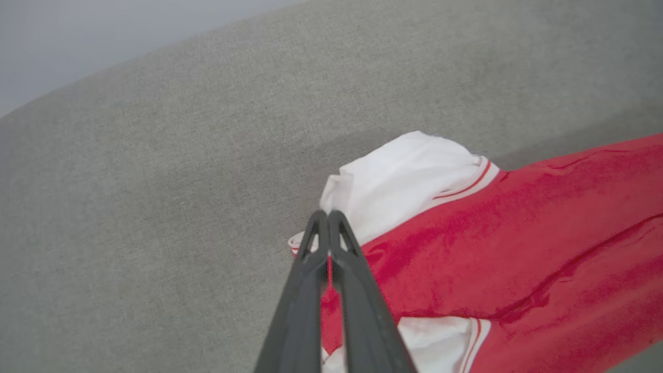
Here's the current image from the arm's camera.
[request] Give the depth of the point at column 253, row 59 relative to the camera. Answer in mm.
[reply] Somewhere near 262mm.
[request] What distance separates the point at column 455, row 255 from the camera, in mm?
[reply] The point at column 455, row 255 sits about 196mm away.
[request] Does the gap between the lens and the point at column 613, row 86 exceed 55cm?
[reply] no
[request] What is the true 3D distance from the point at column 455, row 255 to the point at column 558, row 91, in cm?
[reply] Roughly 21cm in a straight line.
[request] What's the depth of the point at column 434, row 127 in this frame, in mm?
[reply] It's about 243mm away.
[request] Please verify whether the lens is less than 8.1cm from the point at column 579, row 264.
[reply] no
